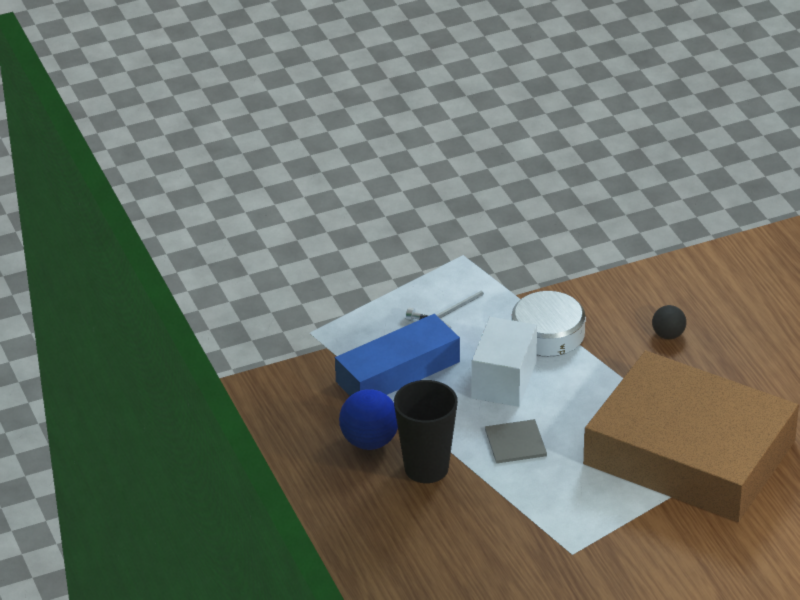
The spot at (101, 55) sits 4.83 m from the camera.
Measured point to point, the hex key at (459, 305) and the block at (399, 357) are 0.15 m apart.
The distance from the can at (552, 321) to the ball at (368, 419) is 0.28 m.
The block at (399, 357) is at a depth of 3.18 m.
